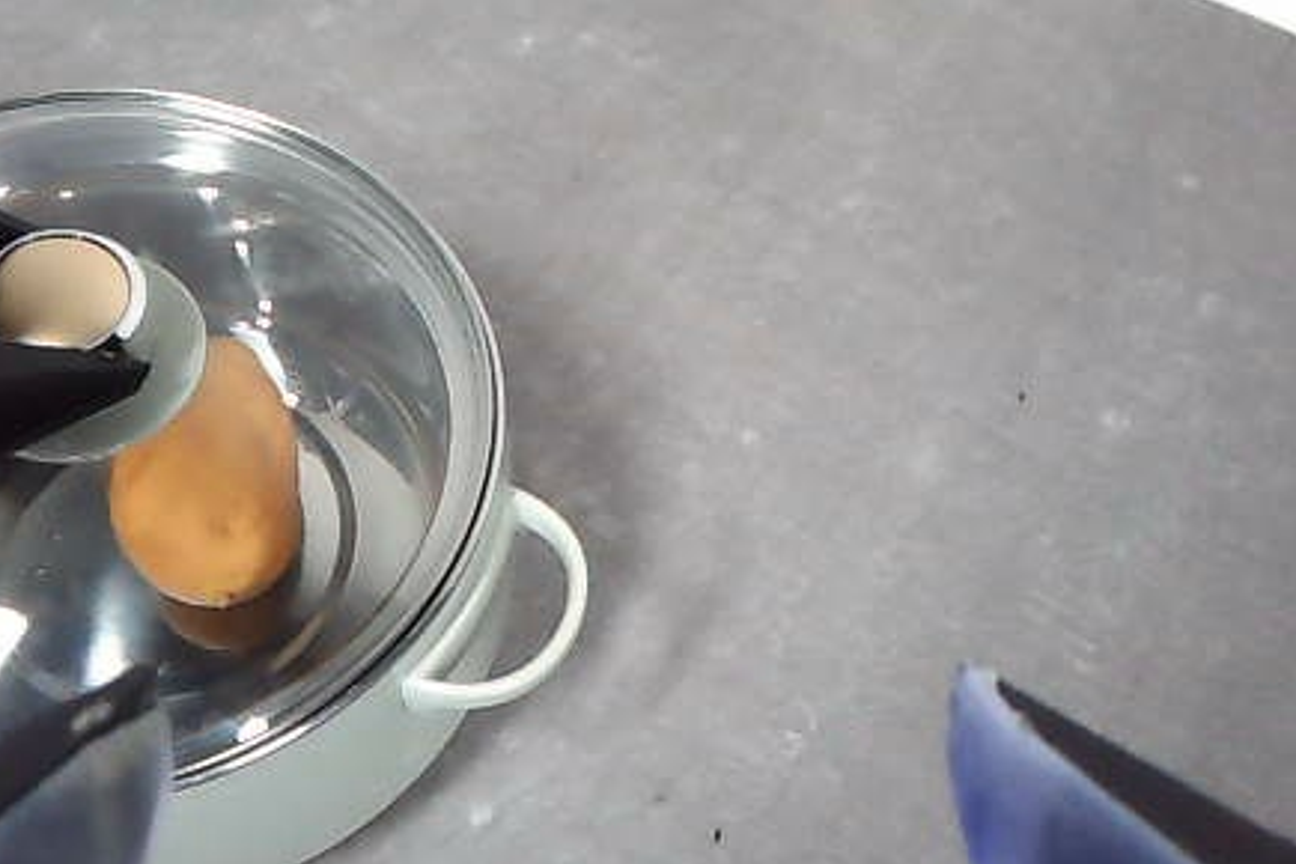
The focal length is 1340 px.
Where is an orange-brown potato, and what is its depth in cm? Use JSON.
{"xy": [207, 490], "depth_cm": 42.7}
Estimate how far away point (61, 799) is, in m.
0.10
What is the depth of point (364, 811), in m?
0.44
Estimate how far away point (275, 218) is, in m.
0.46
